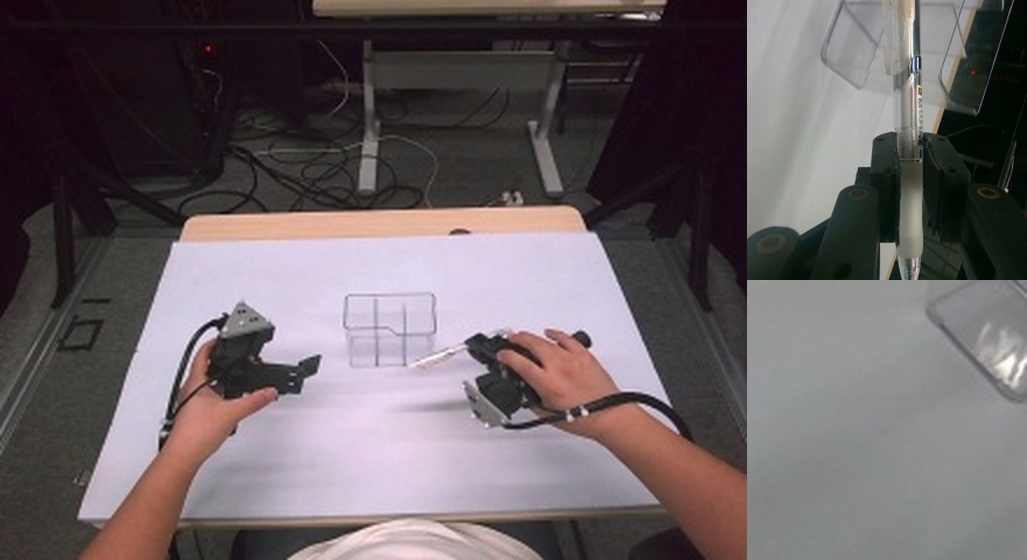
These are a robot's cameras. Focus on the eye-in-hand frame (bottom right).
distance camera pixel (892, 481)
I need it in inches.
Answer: 7.8 inches, roughly.
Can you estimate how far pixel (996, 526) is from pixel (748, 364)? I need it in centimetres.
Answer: Roughly 10.7 centimetres.
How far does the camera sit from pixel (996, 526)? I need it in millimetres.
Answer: Depth: 190 millimetres.
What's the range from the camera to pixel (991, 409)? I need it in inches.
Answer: 8.4 inches from the camera.
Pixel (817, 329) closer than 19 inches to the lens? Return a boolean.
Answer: true
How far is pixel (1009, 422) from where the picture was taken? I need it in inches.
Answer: Estimated at 8.3 inches.
